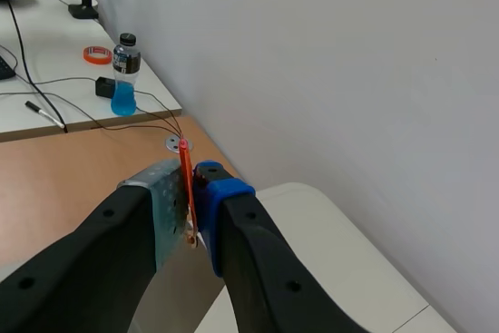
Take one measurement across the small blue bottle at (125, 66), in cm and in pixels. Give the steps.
Physical span ≈ 22.9 cm
Endpoints: (121, 115), (129, 33)
Span in the image = √((129 - 121)² + (115 - 33)²) = 82 px
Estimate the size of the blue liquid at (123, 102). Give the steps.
Physical span ≈ 9.3 cm
Endpoints: (123, 82), (123, 115)
Span in the image = 115 - 82 = 33 px
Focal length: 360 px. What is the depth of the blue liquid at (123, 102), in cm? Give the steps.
Distance from the camera = focal length × physical span / span in the image = 360 × 9.3 / 33 = 101.5 cm
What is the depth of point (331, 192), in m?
0.709
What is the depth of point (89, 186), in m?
0.800
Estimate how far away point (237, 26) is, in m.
0.826
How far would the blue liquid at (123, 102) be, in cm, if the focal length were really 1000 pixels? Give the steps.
Distance from the camera = focal length × physical span / span in the image = 1000 × 9.3 / 33 = 281.8 cm
